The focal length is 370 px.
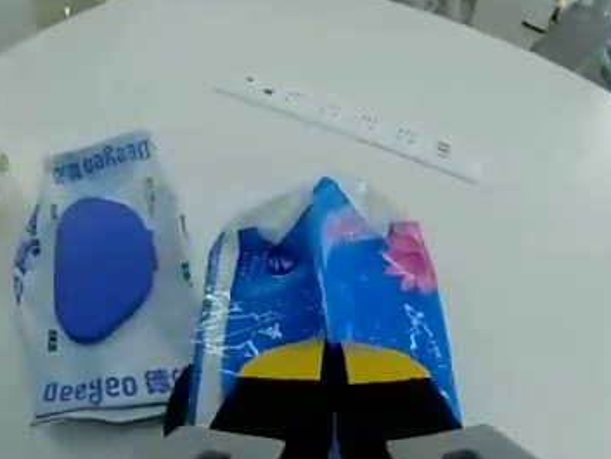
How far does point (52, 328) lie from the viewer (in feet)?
0.586

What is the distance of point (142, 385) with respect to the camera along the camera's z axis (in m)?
0.167

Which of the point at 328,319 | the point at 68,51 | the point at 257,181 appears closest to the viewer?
the point at 328,319

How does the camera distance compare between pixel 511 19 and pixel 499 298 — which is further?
pixel 511 19

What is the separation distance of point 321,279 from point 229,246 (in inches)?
2.42

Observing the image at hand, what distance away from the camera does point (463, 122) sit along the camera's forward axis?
0.391 meters

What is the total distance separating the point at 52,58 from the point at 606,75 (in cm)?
269.4

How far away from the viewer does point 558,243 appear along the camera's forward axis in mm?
278

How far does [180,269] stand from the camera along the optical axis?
0.697 feet

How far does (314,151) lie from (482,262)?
0.172 meters

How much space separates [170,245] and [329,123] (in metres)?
0.206

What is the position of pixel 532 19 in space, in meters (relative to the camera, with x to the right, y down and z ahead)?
(1.779, -1.610, 2.127)

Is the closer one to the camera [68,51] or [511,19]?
[68,51]

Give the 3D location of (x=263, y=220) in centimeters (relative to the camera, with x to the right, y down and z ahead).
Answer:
(-1.9, -0.4, 17.0)

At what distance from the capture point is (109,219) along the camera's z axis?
229mm

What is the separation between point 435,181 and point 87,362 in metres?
0.305

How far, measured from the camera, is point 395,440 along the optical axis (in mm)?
66

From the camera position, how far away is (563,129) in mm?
430

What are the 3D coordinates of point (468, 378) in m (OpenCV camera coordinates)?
(0.097, 0.095, 0.198)

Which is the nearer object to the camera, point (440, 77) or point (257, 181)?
point (257, 181)

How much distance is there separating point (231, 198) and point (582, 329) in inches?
11.67

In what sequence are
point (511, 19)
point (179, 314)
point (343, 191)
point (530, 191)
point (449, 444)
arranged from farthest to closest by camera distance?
point (511, 19), point (530, 191), point (179, 314), point (343, 191), point (449, 444)

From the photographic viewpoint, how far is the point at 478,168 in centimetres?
33.6
